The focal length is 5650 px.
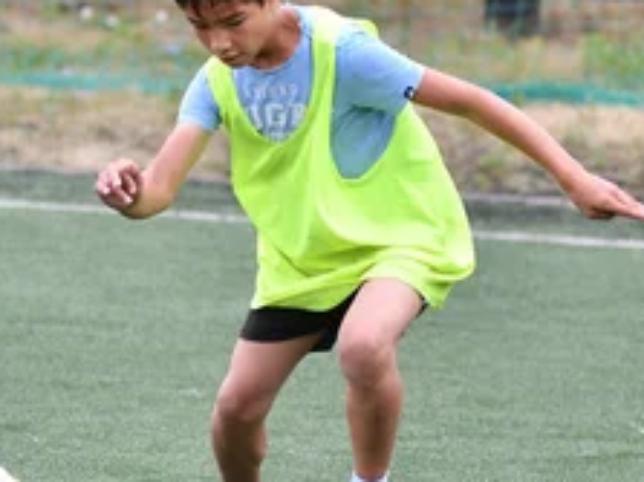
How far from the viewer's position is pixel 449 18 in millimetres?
25192

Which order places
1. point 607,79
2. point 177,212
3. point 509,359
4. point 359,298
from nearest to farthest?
point 359,298 < point 509,359 < point 177,212 < point 607,79

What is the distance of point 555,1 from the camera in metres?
25.8

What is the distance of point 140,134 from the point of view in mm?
21229

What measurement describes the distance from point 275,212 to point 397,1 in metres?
15.3

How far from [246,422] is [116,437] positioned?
2049 mm

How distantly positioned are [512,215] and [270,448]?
6.72 metres

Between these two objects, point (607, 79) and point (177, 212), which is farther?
point (607, 79)

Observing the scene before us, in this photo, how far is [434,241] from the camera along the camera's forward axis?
10.6 meters

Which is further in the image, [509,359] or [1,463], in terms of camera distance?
[509,359]

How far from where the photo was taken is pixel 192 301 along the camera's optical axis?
15972mm

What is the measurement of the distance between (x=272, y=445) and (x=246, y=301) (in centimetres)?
351

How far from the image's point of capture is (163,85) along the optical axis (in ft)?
74.5

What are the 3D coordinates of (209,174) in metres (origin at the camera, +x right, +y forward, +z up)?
(-0.41, 20.52, 0.24)

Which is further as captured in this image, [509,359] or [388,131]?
[509,359]

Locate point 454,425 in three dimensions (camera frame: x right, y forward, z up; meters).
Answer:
(0.31, 13.02, -0.43)

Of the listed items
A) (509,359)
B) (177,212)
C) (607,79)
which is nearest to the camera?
(509,359)

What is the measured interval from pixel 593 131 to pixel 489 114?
35.4ft

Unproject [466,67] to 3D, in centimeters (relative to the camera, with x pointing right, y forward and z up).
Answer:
(59, 2322, 71)

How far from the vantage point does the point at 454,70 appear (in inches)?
913

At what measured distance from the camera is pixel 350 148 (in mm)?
10523

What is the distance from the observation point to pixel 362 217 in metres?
10.5

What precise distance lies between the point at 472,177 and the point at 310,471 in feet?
26.7
